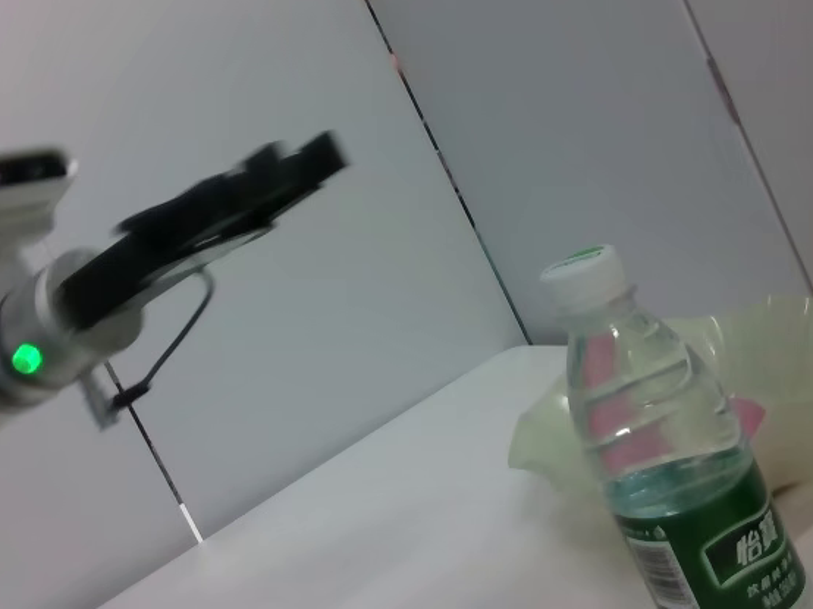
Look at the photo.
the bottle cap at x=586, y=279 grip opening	2.9 cm
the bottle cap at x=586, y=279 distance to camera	33.7 cm
